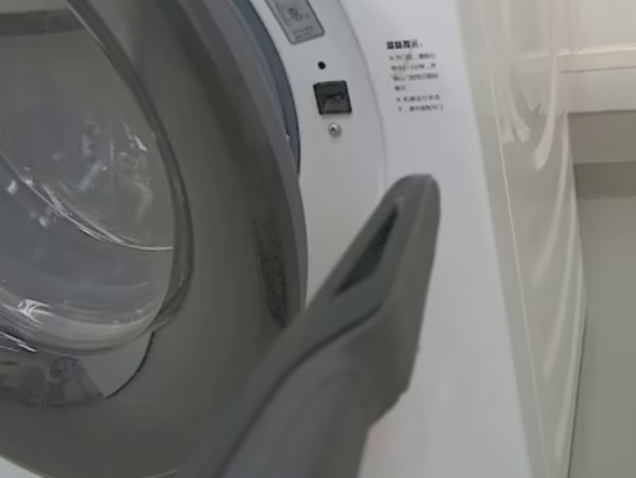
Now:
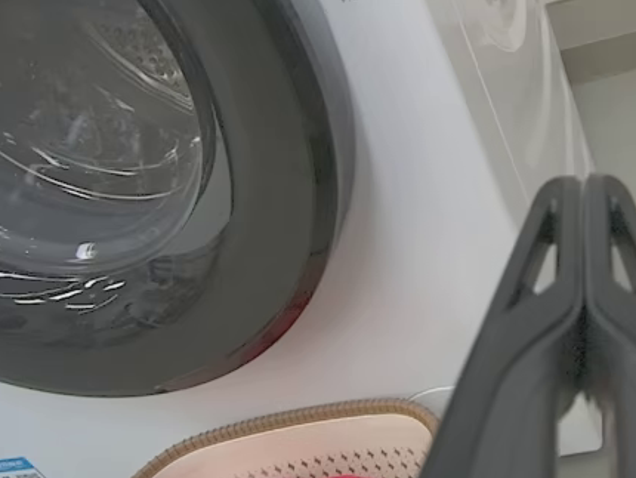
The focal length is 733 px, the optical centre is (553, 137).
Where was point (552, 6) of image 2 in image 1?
[570, 119]
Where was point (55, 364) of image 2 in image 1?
[23, 402]
